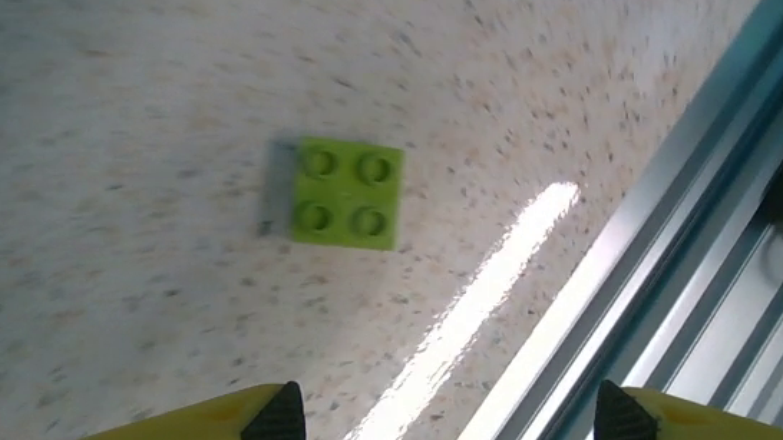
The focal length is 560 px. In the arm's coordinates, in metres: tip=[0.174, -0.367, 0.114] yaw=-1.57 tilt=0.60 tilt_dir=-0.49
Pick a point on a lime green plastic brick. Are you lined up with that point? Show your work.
Lime green plastic brick: at (349, 182)
Where the gripper would land if lowered straight down: (362, 325)
Offset right in the image ≈ -0.008 m
Offset up in the image ≈ 0.045 m
Image right, in the arm's axes = (cos(yaw), sin(yaw)) = (cos(-1.57), sin(-1.57)) = (0.001, -1.000)
Image up, in the arm's axes = (-sin(yaw), cos(yaw)) = (1.000, 0.001)
Move = offset right × image right + offset up × image up = -0.008 × (0.001, -1.000) + 0.045 × (1.000, 0.001) = (0.045, 0.008) m
Goal = tip + move = (0.174, -0.367) + (0.045, 0.008) = (0.219, -0.359) m
Length of the move = √(0.045² + 0.008²) = 0.046 m
Lined up (within 0.02 m)? 0.046 ≥ 0.02, so no
